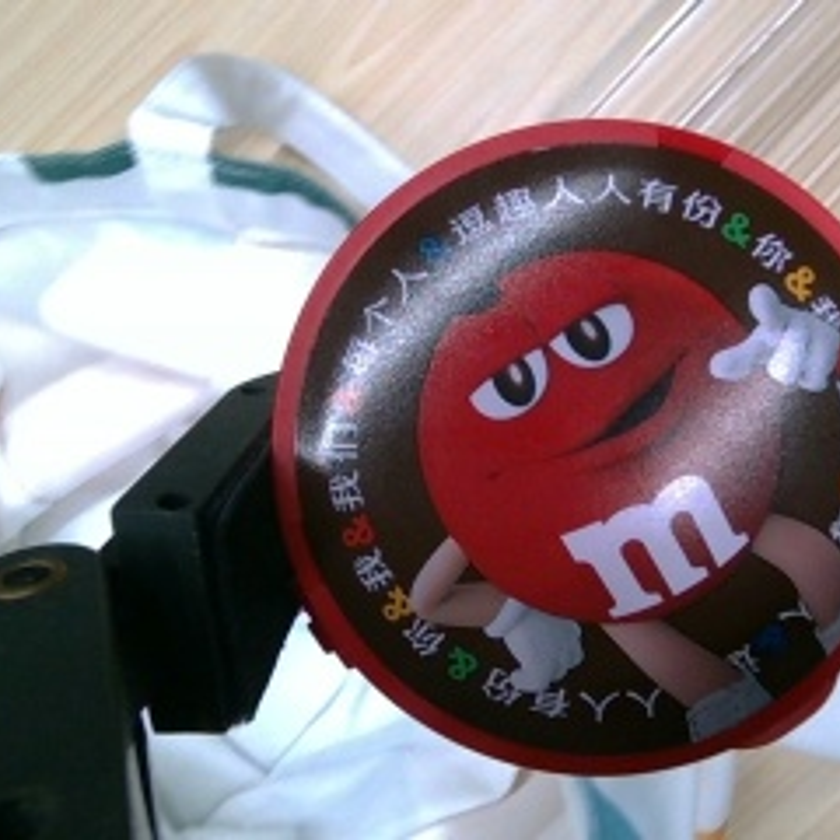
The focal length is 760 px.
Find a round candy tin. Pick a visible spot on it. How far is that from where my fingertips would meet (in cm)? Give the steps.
Where the fingertips would meet: at (596, 433), depth ≈ 11.2 cm
Round candy tin: at (603, 397), depth ≈ 7.4 cm
Ahead = object depth - fingertip depth = 7.4 - 11.2 = -3.8 cm
Right of the fingertips ≈ -0.3 cm
Down from the fingertips ≈ -0.4 cm
Total distance = sqrt(ahead^2 + right^2 + down^2) = sqrt((-3.8)^2 + (-0.3)^2 + (-0.4)^2) = 3.8 cm
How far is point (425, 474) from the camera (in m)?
0.075
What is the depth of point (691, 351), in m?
0.073
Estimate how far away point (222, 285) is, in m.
0.247
